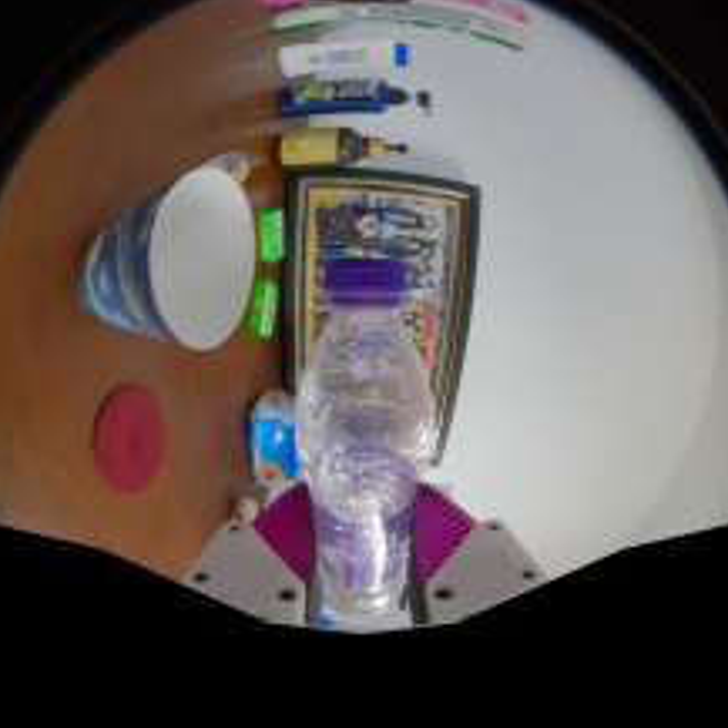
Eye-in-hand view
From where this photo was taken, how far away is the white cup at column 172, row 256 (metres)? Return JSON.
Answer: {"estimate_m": 0.096}
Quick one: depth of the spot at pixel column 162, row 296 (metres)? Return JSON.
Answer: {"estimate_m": 0.094}
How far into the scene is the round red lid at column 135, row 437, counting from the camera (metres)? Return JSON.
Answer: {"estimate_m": 0.179}
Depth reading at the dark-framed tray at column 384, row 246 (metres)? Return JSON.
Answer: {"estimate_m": 0.482}
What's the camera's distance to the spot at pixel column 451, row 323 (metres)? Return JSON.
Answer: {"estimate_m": 0.535}
